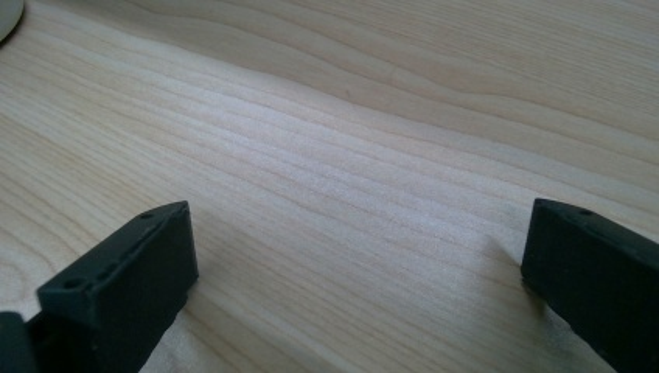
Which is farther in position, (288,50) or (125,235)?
(288,50)

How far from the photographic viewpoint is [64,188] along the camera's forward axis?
0.355 ft

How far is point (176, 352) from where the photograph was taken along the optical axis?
88 millimetres

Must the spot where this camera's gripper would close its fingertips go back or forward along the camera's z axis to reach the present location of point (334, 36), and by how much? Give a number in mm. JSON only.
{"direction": "forward", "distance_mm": 28}

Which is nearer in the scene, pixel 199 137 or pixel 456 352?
pixel 456 352

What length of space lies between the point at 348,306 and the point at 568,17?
0.511ft

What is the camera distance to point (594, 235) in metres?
0.064

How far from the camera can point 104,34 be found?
140 millimetres

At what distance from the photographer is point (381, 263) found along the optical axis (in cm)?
9.8

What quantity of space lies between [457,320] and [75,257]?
0.111 metres

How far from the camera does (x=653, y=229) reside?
104 millimetres

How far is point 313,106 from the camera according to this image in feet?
0.408

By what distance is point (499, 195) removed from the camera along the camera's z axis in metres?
0.109

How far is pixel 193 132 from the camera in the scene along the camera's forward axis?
119mm

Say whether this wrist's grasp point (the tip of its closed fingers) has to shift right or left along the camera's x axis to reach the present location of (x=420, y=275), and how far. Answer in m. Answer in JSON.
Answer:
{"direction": "right", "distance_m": 0.017}

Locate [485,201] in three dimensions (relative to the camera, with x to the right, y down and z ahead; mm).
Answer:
(50, 5, 108)

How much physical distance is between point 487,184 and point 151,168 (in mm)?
111

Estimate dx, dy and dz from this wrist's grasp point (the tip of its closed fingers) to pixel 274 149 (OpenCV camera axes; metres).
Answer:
(-0.027, -0.019, 0.003)

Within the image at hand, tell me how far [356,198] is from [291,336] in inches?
1.76

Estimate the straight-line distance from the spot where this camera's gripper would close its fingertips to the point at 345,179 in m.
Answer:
0.009

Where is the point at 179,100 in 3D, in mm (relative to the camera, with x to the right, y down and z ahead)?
(-55, -32, 125)

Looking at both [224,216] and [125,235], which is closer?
[125,235]

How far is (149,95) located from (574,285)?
5.58 inches

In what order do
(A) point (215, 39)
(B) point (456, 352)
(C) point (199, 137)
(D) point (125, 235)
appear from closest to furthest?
(D) point (125, 235)
(B) point (456, 352)
(C) point (199, 137)
(A) point (215, 39)

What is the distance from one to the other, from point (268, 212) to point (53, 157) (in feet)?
0.252

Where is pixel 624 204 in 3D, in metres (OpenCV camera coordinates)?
(0.095, 0.006, 0.108)

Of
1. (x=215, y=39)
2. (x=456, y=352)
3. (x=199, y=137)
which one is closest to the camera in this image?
(x=456, y=352)
